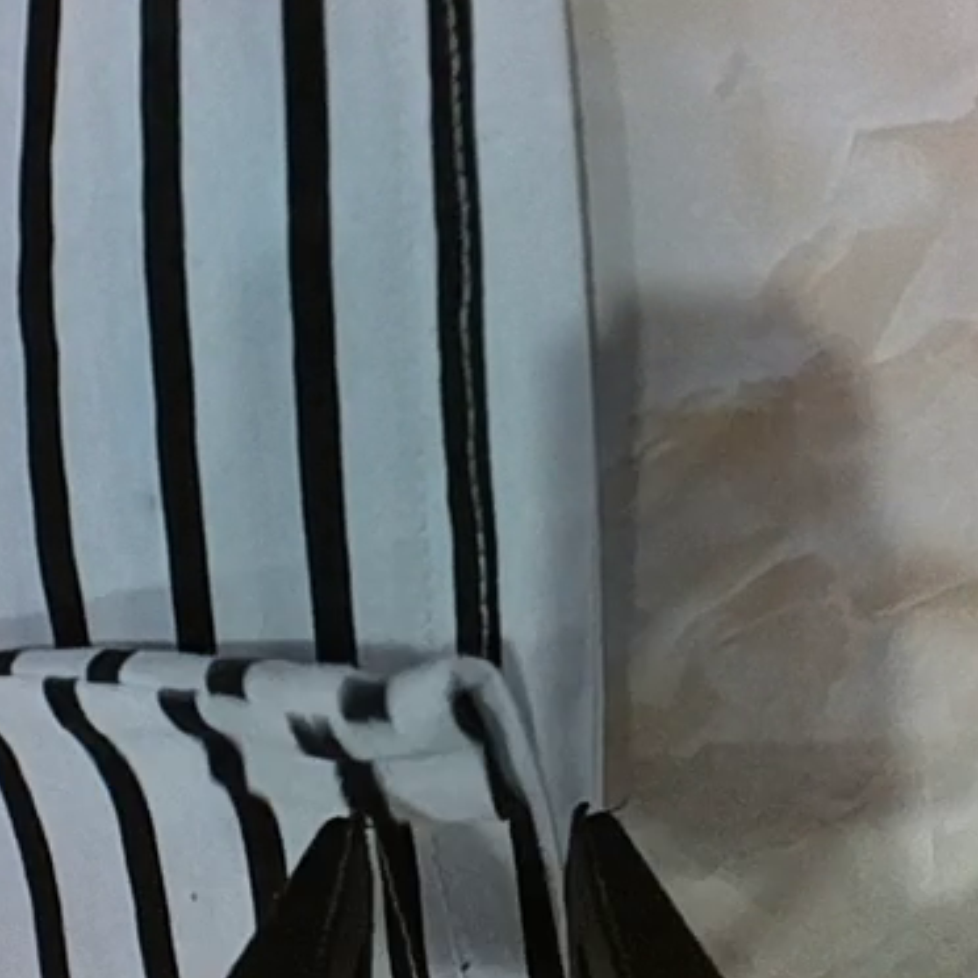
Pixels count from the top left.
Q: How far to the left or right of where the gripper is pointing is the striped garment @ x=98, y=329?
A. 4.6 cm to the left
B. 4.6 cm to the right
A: A.
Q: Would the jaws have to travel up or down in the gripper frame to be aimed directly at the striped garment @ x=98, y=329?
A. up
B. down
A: A.
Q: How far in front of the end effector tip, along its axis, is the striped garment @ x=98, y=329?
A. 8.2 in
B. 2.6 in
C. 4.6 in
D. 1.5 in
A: D.
